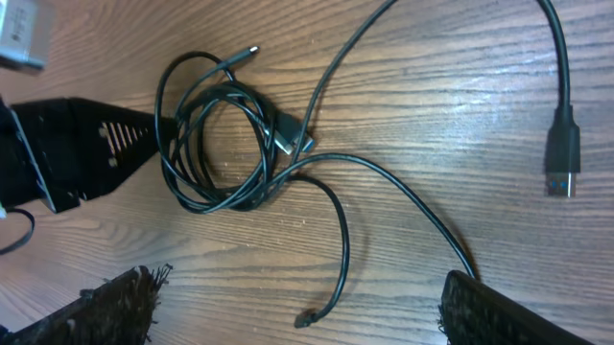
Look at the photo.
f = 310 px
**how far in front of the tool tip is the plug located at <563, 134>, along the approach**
92 mm

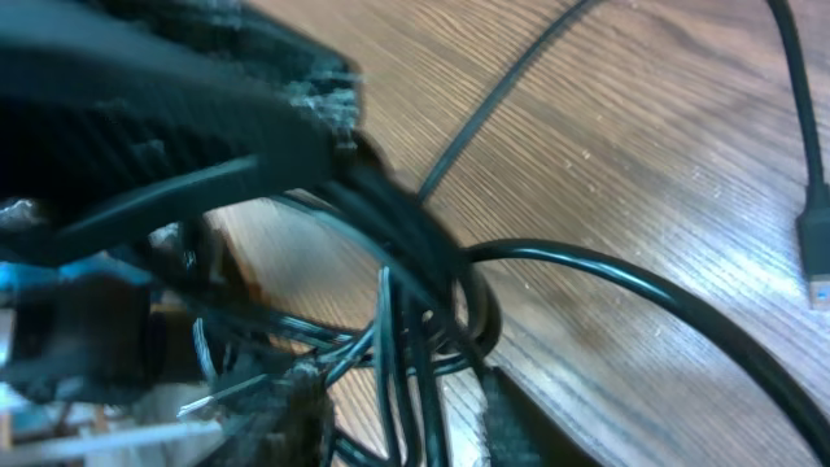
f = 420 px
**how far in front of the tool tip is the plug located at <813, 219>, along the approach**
84 mm

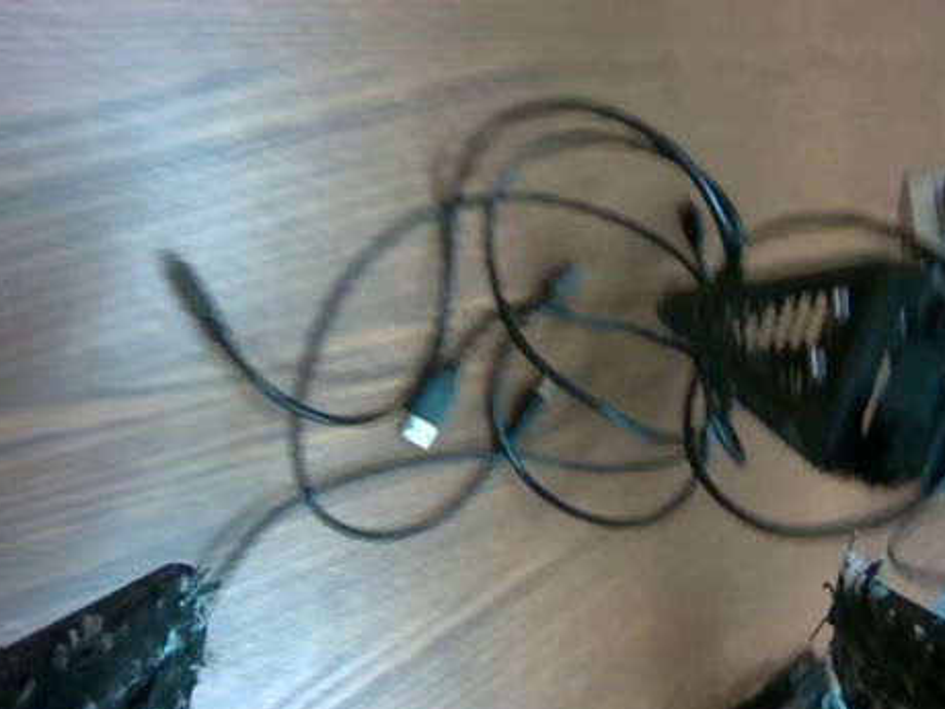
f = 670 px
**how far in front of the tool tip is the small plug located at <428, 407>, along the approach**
236 mm

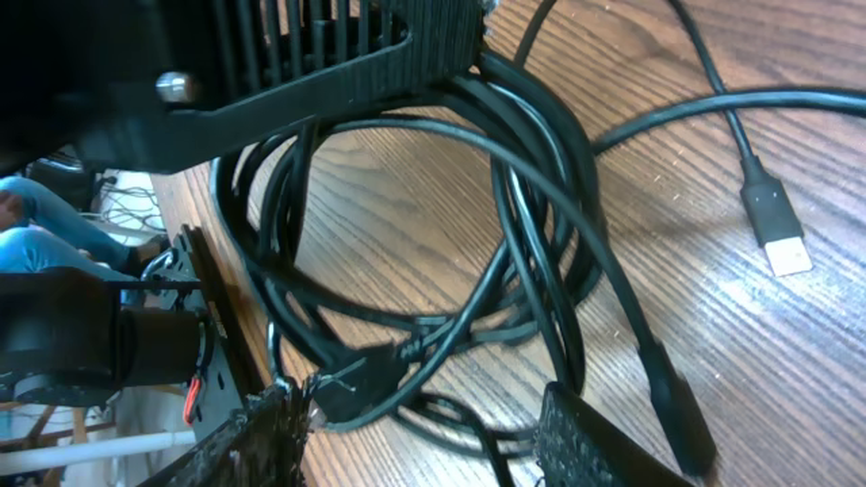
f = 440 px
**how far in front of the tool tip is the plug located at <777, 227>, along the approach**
93 mm

